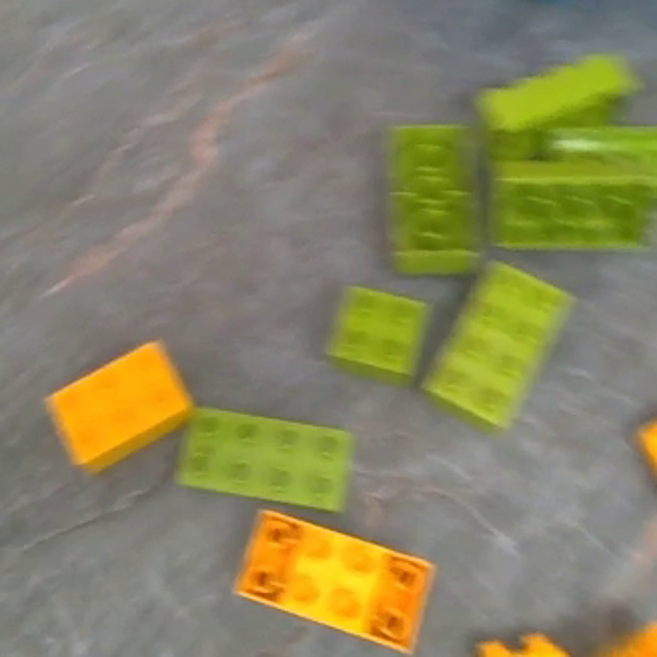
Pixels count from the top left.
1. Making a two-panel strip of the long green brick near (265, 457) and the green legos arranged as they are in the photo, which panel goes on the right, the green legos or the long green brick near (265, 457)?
the green legos
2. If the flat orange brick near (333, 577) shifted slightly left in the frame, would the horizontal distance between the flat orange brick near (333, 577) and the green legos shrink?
no
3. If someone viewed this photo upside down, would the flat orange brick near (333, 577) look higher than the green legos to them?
yes
